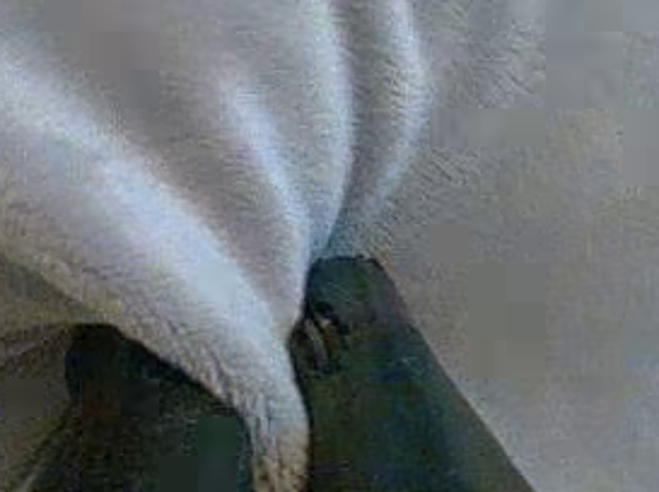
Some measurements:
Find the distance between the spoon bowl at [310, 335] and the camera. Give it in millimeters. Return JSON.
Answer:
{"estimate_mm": null}
depth from camera for pixel [331, 208]
Give it in millimeters. Return JSON.
Answer:
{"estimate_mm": 86}
Tell me how far it is between the fabric at [187, 129] and pixel [191, 39]. Give it in millimeters. Return JSON.
Answer:
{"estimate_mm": 7}
